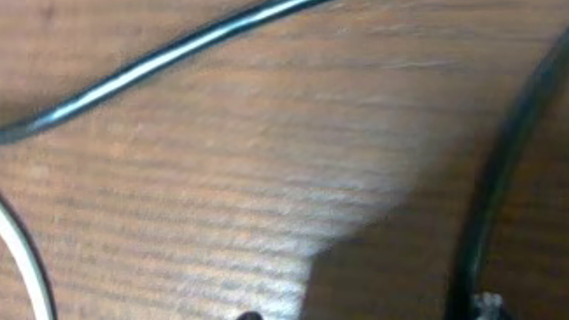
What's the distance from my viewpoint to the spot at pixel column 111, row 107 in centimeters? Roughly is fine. 13
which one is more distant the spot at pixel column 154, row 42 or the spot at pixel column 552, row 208 spot at pixel column 154, row 42
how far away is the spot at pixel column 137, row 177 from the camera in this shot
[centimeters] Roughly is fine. 12
